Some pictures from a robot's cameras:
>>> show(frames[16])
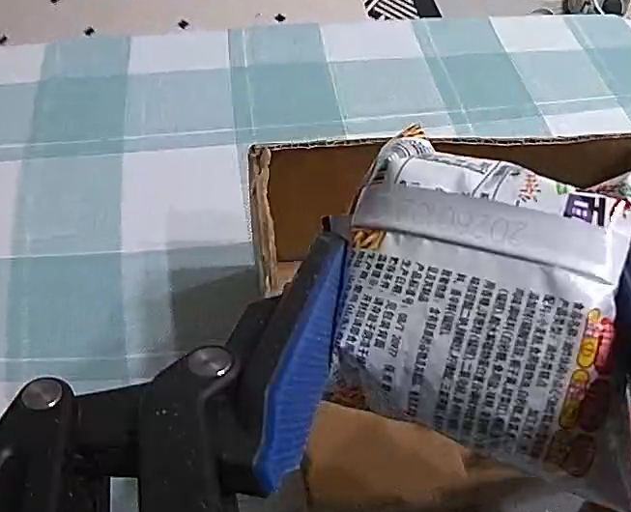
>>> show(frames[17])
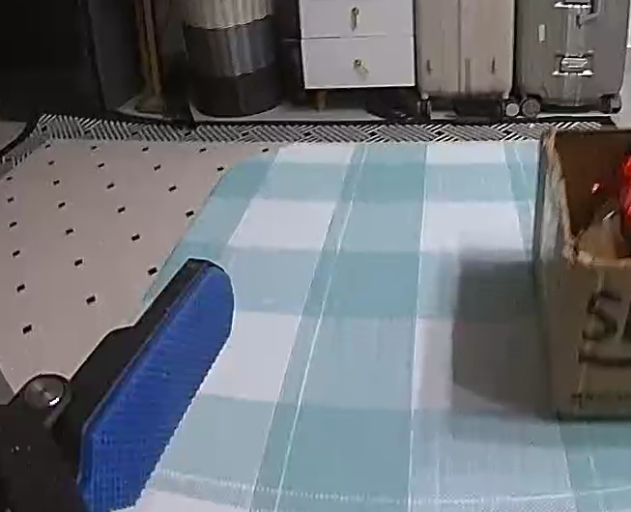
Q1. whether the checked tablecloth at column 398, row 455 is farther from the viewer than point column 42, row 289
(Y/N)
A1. N

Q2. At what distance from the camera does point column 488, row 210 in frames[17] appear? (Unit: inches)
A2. 23.0

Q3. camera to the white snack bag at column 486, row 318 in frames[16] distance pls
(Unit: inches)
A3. 3.9

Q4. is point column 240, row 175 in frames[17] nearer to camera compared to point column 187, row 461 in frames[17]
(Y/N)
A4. N

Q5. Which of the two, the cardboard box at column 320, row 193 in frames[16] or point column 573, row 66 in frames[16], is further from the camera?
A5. point column 573, row 66 in frames[16]

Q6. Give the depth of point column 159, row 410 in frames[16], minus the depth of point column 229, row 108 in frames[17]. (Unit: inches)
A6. -85.3

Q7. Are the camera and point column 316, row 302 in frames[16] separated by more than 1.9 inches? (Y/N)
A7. Y

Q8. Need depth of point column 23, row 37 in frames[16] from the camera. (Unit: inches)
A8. 49.8

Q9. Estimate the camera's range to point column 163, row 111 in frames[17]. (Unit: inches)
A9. 91.0

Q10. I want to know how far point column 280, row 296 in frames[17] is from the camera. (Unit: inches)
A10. 20.4

